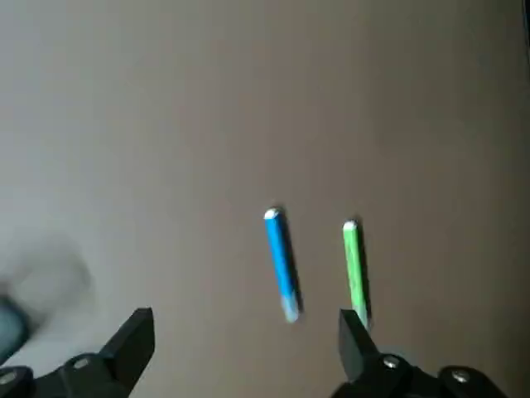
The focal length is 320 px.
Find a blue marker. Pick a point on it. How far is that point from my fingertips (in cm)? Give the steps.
Where the fingertips would meet: pixel (248, 312), depth ≈ 15.6 cm
Blue marker: pixel (281, 264), depth ≈ 36.7 cm
Forward = object depth - fingertip depth = 36.7 - 15.6 = 21.1 cm
Right of the fingertips ≈ 2.6 cm
Down from the fingertips ≈ 1.8 cm
Straight-line distance = √(forward² + right² + down²) = √(21.1² + 2.6² + 1.8²) = 21.3 cm
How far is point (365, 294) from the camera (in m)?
0.389
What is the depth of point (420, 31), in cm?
34.3
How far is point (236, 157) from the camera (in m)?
0.348
